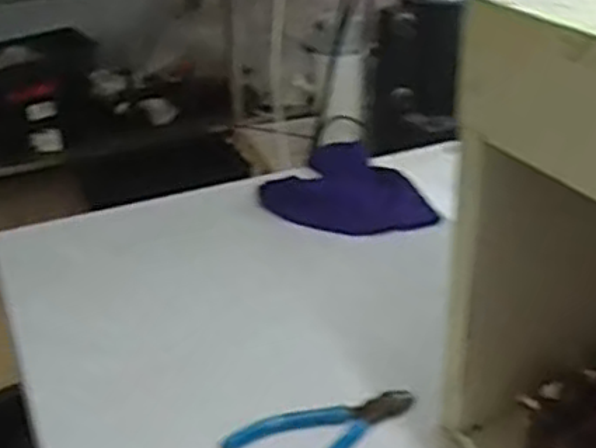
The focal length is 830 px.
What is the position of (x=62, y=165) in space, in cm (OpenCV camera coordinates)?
(-66.0, -16.6, 235.3)

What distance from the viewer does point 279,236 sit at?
749 millimetres

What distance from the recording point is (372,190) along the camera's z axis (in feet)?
2.566

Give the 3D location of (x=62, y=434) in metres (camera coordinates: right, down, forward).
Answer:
(-0.146, 0.131, 0.528)

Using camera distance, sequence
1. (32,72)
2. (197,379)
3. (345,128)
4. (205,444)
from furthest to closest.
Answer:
(32,72) → (345,128) → (197,379) → (205,444)

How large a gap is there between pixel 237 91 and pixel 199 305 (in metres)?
1.828

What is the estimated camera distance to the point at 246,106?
2482 mm

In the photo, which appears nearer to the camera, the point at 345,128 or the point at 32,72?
the point at 345,128

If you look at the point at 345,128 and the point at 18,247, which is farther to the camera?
the point at 345,128

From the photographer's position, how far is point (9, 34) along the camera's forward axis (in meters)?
2.259

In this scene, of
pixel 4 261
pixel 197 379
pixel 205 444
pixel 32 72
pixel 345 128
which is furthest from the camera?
pixel 32 72

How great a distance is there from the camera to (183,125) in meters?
2.458

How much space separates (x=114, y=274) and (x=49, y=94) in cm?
167.3

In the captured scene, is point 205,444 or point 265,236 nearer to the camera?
point 205,444

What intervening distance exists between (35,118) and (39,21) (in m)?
0.288

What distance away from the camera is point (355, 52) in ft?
3.309

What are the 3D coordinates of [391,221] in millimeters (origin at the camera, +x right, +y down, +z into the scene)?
(86, -3, 752)

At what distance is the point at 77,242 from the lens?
0.746 m

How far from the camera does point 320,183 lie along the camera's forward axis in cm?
78.8

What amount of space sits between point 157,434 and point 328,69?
0.603 metres

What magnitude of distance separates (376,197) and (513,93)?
39.2 cm

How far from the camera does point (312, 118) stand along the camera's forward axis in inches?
41.25

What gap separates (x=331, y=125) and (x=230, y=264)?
1.242 ft
